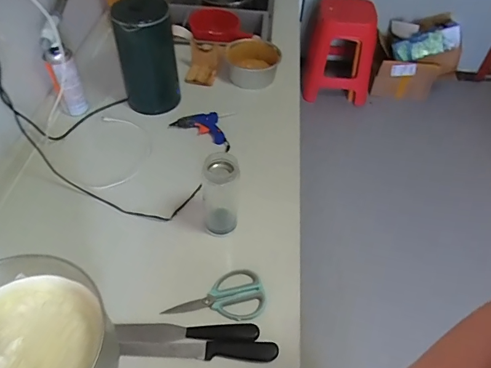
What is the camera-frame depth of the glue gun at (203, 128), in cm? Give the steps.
Edges: (169, 124), (229, 150)
True size across the view ≈ 16.6 cm
Size in pixels = √((229 − 169)² + (150 − 124)²) = 65 px
Focal length ≈ 400 px
Depth = focal length × true size / size in pixels = 400 × 16.6 / 65 = 102.2 cm
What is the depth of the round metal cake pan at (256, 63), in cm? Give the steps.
Edges: (224, 58), (281, 58)
True size across the view ≈ 16.4 cm
Size in pixels = 281 − 224 = 57 px
Depth = focal length × true size / size in pixels = 400 × 16.4 / 57 = 115.1 cm
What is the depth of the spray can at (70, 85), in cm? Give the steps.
Edges: (53, 46), (76, 116)
True size across the view ≈ 17.9 cm
Size in pixels = √((76 − 53)² + (116 − 46)²) = 74 px
Depth = focal length × true size / size in pixels = 400 × 17.9 / 74 = 96.8 cm
